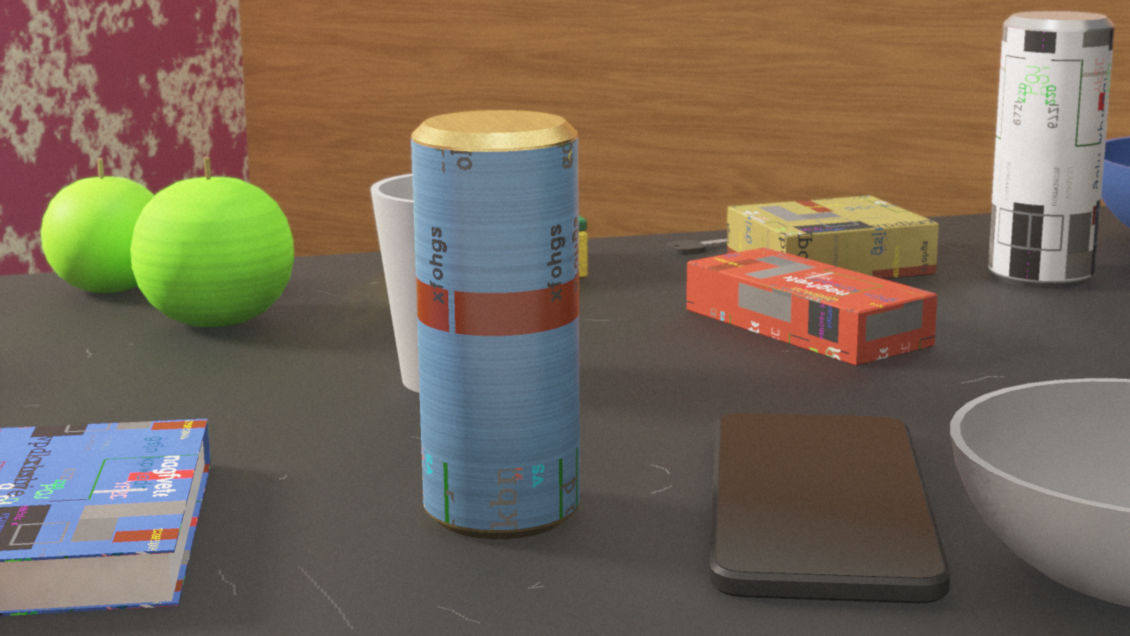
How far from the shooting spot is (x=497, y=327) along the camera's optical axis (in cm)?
52.7

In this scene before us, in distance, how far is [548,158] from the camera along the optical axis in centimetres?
51.9

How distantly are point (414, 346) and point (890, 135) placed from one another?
11.379ft

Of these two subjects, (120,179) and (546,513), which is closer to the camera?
(546,513)

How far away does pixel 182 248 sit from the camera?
0.756 metres

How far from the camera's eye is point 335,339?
0.774 meters

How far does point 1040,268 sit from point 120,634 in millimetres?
526

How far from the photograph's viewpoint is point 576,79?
432.7 centimetres

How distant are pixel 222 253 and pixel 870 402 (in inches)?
11.59

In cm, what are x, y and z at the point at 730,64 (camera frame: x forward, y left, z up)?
(414.5, -40.8, 62.5)

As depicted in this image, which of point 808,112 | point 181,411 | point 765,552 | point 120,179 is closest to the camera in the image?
point 765,552

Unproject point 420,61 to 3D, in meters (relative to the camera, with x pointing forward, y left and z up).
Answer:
(4.501, 0.386, 0.686)

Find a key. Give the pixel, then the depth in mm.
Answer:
[692,246], 929 mm

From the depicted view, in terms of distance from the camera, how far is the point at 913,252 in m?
0.872

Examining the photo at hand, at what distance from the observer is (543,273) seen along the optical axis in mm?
527

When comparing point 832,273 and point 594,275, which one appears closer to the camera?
point 832,273

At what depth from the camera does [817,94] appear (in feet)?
13.369

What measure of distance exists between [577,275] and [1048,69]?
1.224ft
